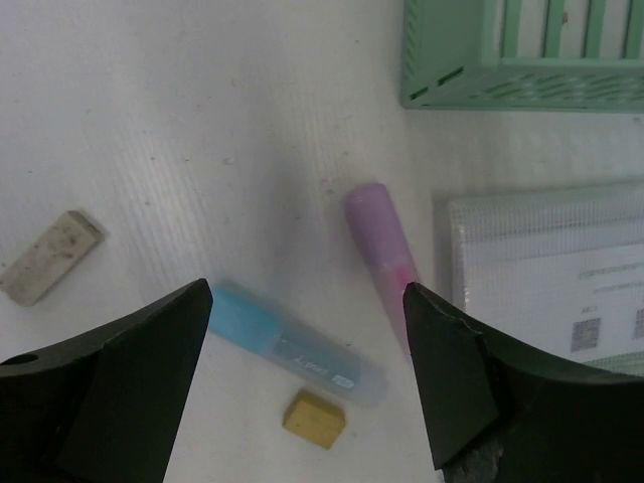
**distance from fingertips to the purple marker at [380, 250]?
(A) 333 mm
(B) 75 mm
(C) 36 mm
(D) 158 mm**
B

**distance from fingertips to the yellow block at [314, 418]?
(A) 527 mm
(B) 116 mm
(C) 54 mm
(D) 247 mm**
B

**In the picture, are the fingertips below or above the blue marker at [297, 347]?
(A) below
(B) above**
B

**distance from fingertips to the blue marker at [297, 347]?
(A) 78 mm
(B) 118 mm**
A

